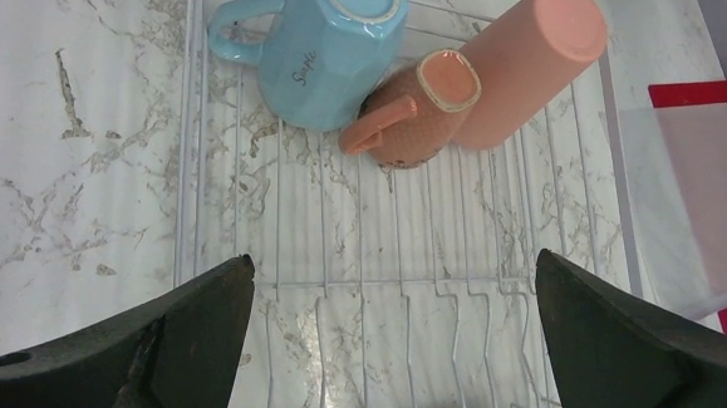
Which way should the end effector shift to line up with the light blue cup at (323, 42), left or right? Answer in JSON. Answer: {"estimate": "left"}
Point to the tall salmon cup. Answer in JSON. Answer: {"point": [530, 58]}
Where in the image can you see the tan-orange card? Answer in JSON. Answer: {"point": null}
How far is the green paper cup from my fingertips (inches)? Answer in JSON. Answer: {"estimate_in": null}
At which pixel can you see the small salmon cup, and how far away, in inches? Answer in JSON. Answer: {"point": [423, 109], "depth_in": 12.4}
